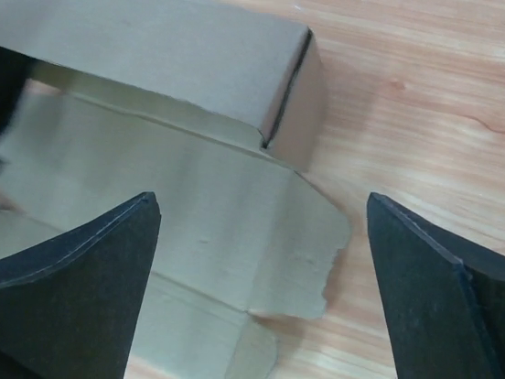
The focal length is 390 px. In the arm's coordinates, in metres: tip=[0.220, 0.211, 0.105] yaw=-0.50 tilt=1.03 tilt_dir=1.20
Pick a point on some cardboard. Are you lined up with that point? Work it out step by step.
Cardboard: at (184, 118)
Where the gripper would land if lowered straight down: (286, 207)
Error right in the image ≈ -0.067 m
Error up in the image ≈ 0.059 m
Image right, in the arm's axes = (cos(yaw), sin(yaw)) = (cos(-0.50), sin(-0.50)) = (0.878, -0.479)
Image up, in the arm's axes = (-sin(yaw), cos(yaw)) = (0.479, 0.878)
Move = error right * image right + error up * image up = -0.067 * (0.878, -0.479) + 0.059 * (0.479, 0.878) = (-0.031, 0.084) m
New position = tip + move = (0.220, 0.211) + (-0.031, 0.084) = (0.189, 0.295) m
Length of the move = sqrt((-0.031)^2 + 0.084^2) = 0.090 m
Lined up (within 0.02 m)? 0.090 >= 0.02, so no
